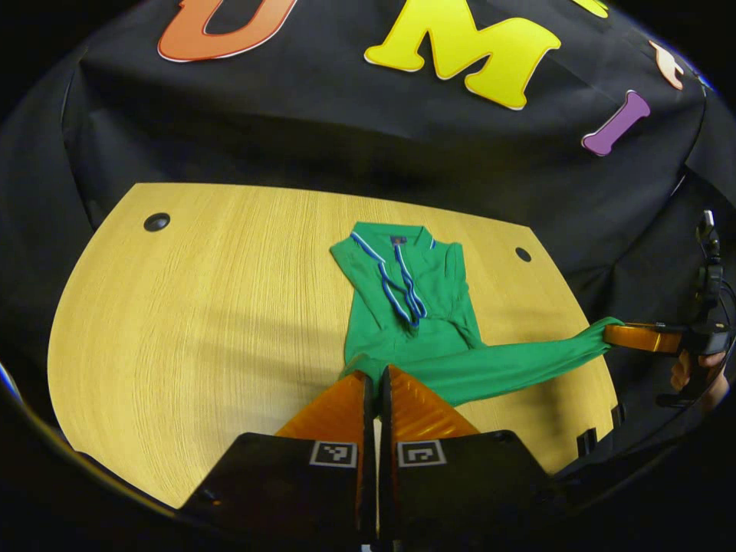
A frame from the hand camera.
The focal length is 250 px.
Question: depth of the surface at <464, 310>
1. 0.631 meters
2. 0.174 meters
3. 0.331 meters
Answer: 3.

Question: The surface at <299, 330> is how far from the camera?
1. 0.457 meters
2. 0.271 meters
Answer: 2.

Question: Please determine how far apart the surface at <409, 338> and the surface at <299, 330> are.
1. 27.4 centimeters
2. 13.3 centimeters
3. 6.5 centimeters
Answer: 2.

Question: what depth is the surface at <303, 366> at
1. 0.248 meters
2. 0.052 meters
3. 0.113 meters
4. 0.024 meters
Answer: 1.

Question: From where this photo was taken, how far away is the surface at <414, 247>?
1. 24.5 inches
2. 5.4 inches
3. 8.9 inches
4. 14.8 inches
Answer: 4.

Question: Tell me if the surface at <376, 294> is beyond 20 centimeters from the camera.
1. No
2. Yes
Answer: 2.

